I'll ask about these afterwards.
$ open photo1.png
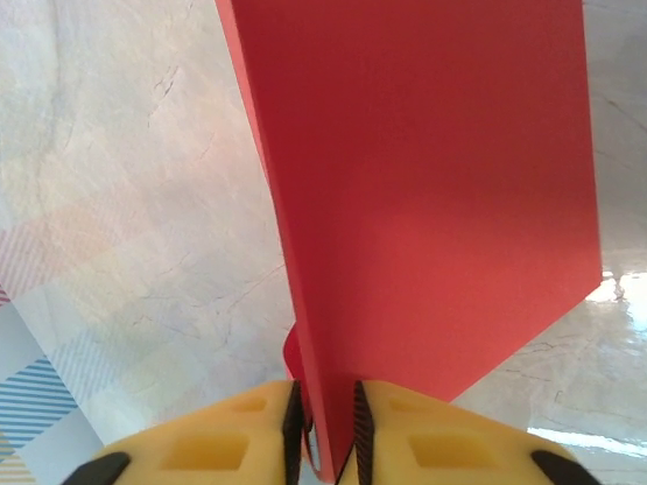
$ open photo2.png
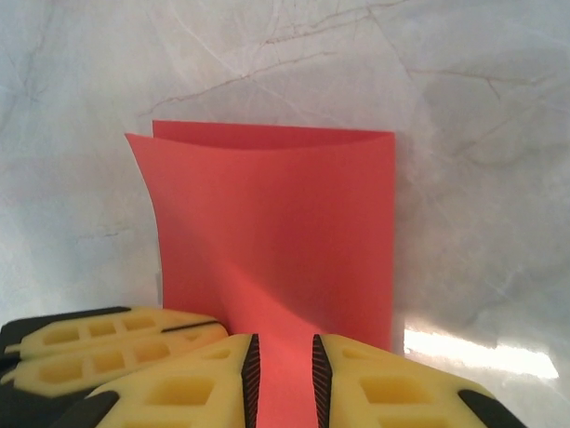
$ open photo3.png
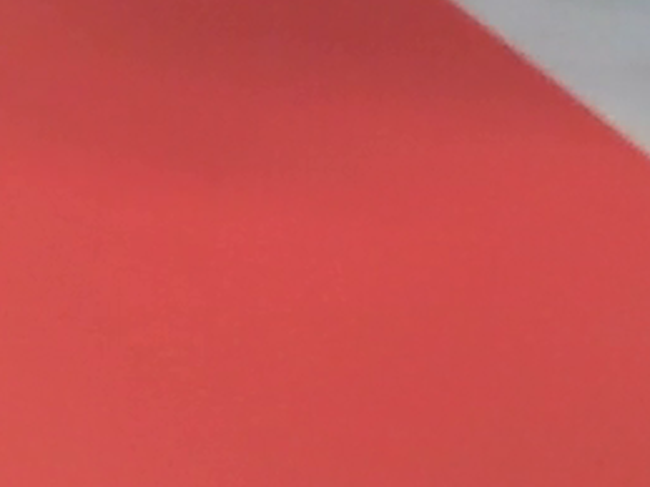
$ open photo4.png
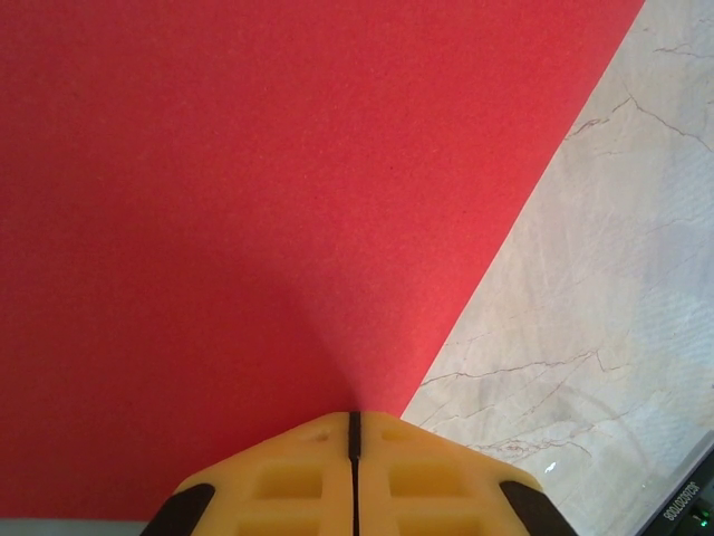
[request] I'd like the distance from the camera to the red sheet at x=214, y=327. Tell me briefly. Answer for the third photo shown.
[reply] The red sheet at x=214, y=327 lies at roughly 17.8 centimeters from the camera.
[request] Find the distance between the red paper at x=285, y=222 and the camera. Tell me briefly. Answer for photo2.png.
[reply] Looking through the camera, the red paper at x=285, y=222 is about 11.0 centimeters away.
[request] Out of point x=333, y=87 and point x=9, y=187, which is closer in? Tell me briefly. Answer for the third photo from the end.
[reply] Comparing how far point x=333, y=87 and point x=9, y=187 are from the camera, the nearer is point x=333, y=87.
